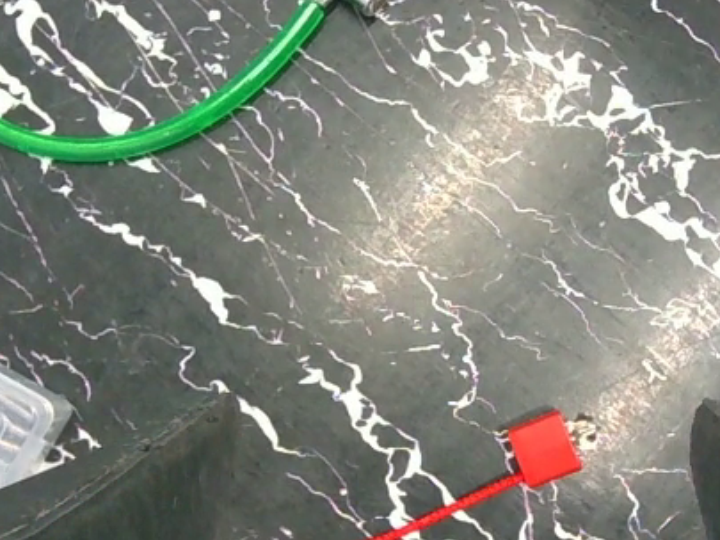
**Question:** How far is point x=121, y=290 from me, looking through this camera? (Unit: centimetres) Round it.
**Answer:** About 44 cm from the camera.

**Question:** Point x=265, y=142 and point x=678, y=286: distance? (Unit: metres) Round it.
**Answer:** Straight line: 0.24 m.

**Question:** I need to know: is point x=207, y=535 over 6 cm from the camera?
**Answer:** Yes.

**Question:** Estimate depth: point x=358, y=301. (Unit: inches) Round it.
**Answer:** Its depth is about 17 in.

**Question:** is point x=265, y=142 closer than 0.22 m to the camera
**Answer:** No.

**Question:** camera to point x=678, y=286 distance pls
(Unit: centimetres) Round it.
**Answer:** Close to 41 cm.

